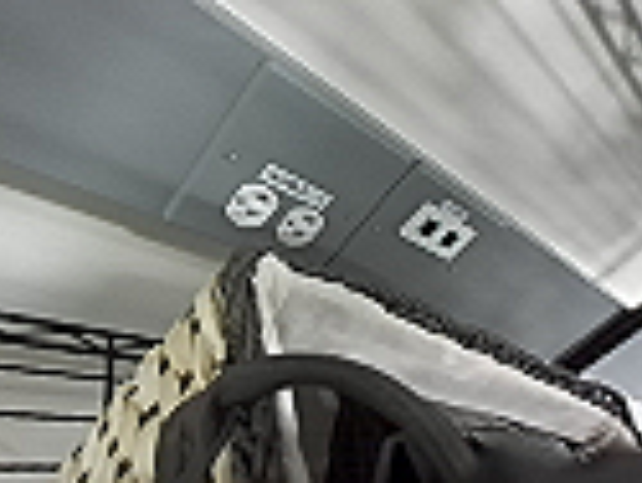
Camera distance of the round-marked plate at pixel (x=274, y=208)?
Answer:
31.5 cm
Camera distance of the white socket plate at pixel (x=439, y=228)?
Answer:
37.4 cm
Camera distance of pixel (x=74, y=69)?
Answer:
23.1 cm
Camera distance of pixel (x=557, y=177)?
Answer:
44.8 cm
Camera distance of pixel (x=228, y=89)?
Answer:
25.8 cm
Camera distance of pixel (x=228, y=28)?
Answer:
24.1 cm
